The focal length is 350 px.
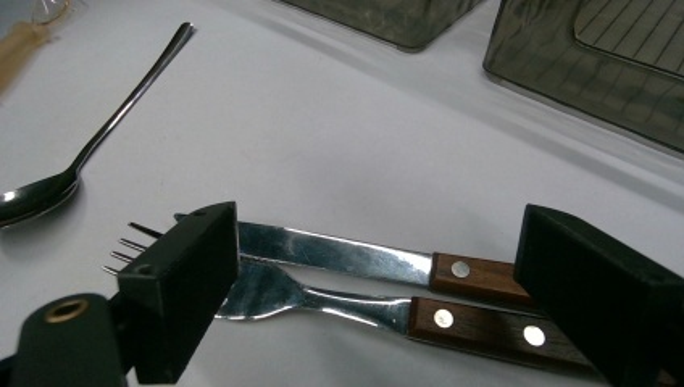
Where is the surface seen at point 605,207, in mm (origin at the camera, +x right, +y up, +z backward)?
(106, -6, -139)

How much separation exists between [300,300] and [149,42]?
22.2cm

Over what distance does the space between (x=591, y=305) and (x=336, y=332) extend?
76 mm

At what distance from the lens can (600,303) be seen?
0.213ft

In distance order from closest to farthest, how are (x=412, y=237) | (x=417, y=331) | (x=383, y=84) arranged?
(x=417, y=331) → (x=412, y=237) → (x=383, y=84)

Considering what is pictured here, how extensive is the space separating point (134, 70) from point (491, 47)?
0.707 ft

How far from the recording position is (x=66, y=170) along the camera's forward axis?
175 mm

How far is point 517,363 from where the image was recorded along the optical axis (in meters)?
0.108

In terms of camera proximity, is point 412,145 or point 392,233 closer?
point 392,233

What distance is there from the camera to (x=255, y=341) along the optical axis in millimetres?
120

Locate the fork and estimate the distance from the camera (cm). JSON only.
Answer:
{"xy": [355, 310], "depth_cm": 12.1}

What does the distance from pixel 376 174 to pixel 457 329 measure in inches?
2.89

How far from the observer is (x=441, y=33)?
8.57 inches

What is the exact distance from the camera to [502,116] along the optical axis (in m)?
0.174

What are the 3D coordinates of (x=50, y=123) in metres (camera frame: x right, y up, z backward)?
(-0.167, 0.040, -0.200)

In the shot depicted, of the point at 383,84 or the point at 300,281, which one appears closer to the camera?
the point at 300,281

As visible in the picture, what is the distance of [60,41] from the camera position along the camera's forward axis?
25.7 cm

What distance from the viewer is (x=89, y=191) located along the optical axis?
0.167m
